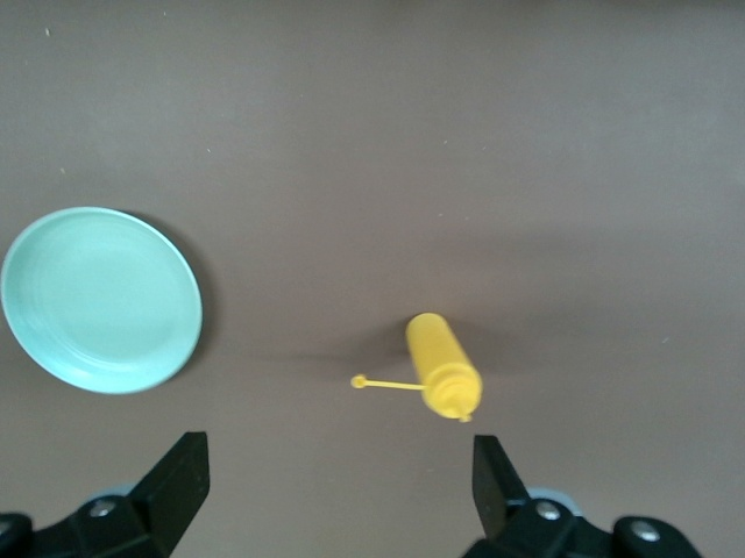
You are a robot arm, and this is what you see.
Query: Which way across the photo must the yellow squeeze bottle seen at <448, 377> be dragged so that it reaches the mint-green plate seen at <101, 302>? Answer right or left.
Result: Left
Query: In the direction the gripper is pointing, would moving 9 centimeters leave the fingertips short of the yellow squeeze bottle? Write 1 for yes and 0 for no.
Result: 1
